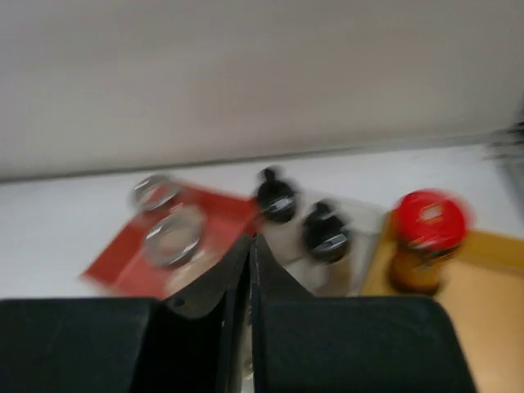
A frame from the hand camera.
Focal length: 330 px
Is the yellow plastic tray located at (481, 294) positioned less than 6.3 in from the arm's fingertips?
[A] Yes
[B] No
B
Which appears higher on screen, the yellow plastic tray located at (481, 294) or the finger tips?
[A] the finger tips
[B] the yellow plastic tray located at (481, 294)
A
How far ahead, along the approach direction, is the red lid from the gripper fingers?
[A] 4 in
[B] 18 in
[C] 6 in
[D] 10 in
A
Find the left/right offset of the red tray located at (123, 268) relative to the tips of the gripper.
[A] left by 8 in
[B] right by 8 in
A
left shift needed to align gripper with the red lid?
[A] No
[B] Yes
A
